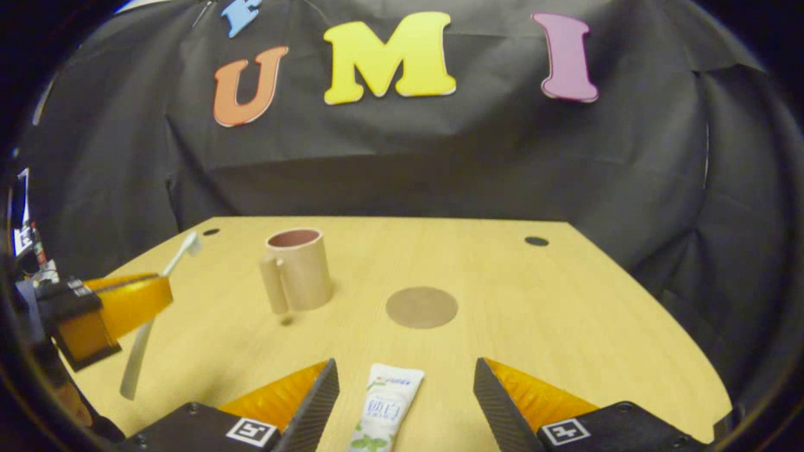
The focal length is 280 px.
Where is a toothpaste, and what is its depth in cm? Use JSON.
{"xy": [394, 382], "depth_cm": 23.0}
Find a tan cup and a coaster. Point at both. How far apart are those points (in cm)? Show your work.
Tan cup: pixel (294, 261), depth ≈ 34.1 cm
Coaster: pixel (420, 307), depth ≈ 36.8 cm
Gap across the image ≈ 18.2 cm
Depth gap = 36.8 - 34.1 = 2.7 cm
Distance = √(gap across the image² + depth gap²) = √(18.2² + 2.7²) = 18.4 cm
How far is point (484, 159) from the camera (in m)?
0.640
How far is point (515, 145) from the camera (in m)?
0.601
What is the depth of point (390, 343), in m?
0.299
